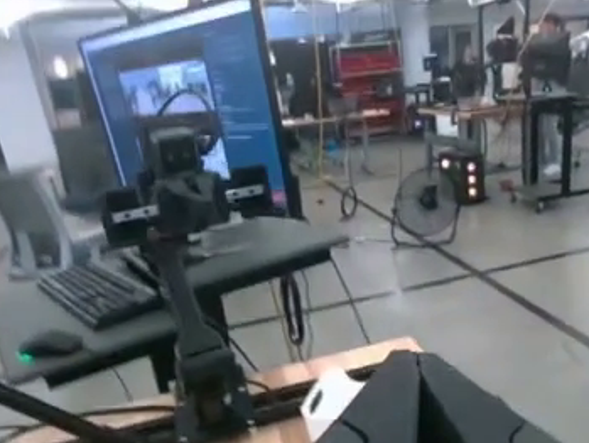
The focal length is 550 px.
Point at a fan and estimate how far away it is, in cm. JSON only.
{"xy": [424, 203], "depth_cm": 457.1}
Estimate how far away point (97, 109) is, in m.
1.44
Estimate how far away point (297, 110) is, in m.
5.11
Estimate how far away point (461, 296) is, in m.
3.48
